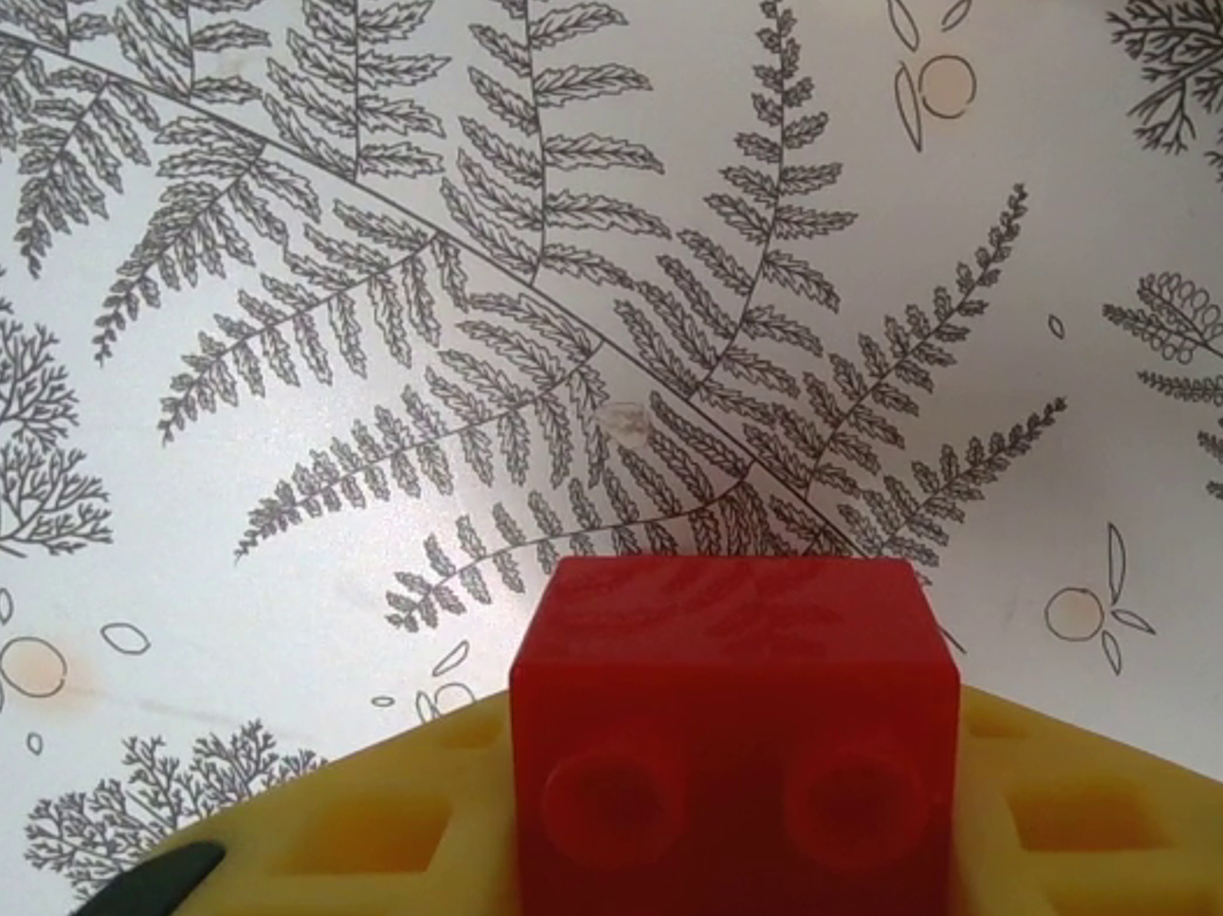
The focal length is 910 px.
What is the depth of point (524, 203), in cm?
11.2
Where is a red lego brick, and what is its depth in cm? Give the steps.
Position in the image: (738, 724)
Edges: (515, 750), (954, 750)
Span in the image = 954 - 515 = 439 px
Physical span ≈ 3.3 cm
Depth = focal length · physical span / span in the image = 910 · 3.3 / 439 = 6.8 cm
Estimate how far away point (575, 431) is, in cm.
11.9
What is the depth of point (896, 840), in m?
0.064
